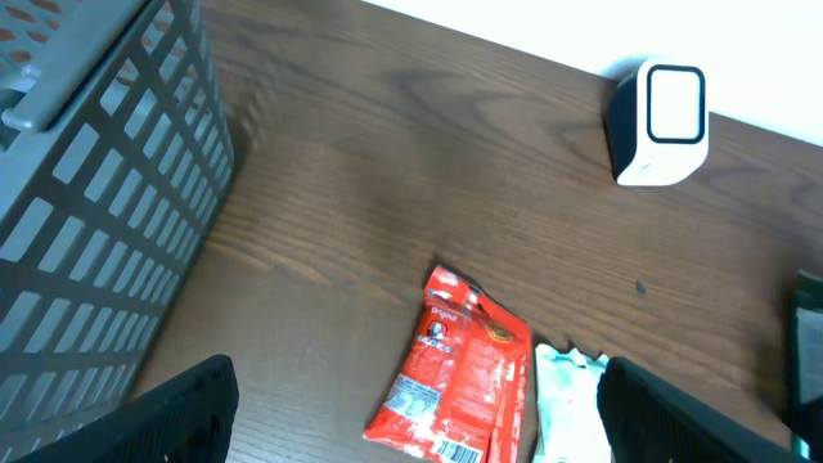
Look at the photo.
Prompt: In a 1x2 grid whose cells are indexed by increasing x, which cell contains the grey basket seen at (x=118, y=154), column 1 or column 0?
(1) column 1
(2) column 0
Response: 2

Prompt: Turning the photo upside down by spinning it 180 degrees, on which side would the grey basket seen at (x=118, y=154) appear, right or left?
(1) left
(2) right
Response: 2

